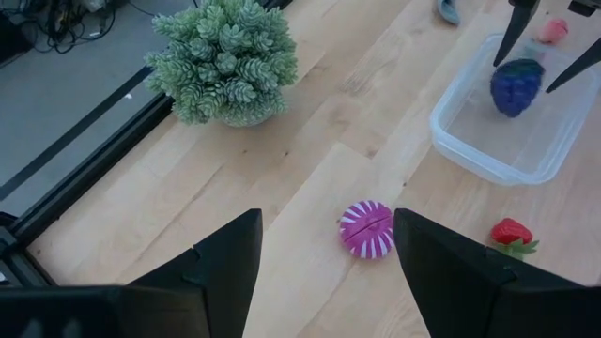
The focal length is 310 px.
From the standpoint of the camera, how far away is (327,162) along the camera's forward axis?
1.147 feet

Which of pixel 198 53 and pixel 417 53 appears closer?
pixel 198 53

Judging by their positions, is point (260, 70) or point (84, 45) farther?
point (84, 45)

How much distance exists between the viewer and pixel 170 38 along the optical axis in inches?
10.93

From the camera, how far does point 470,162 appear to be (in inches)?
12.27

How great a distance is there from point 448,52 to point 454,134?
0.134 metres

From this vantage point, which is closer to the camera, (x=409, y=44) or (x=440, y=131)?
(x=440, y=131)

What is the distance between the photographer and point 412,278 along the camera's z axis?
92 millimetres

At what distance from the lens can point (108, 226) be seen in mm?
336

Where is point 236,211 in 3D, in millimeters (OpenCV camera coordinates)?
(-72, 43, 332)

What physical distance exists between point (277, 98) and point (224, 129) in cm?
10.2

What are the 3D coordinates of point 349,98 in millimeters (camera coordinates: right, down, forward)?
(60, -94, 387)

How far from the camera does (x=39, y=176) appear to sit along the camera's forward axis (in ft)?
4.863

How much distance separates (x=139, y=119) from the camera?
1.254 ft

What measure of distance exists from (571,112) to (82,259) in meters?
0.555

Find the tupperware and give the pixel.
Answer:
[451,132]

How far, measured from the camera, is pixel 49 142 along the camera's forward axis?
1.573m

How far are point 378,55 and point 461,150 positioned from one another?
18.8 cm
